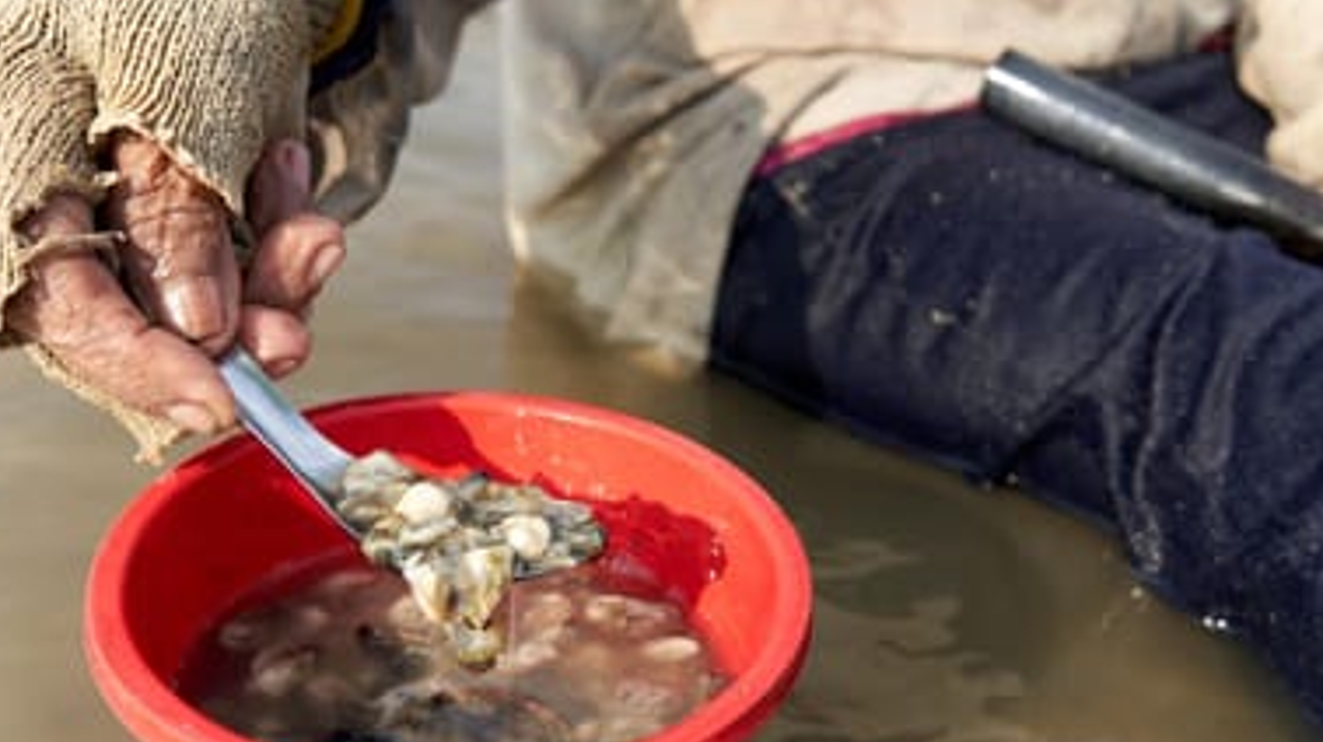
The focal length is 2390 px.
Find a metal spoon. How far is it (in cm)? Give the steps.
Location: (337, 460)
Opposite edges: (218, 365), (579, 561)
Size in the image = √((579 − 218)² + (561 − 365)²) = 411 px
True size ≈ 10.3 cm
Depth = focal length × true size ÷ size in the image = 2390 × 10.3 ÷ 411 = 59.9 cm
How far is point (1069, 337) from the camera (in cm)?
74.9
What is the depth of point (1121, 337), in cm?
74.0
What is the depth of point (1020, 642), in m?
0.726
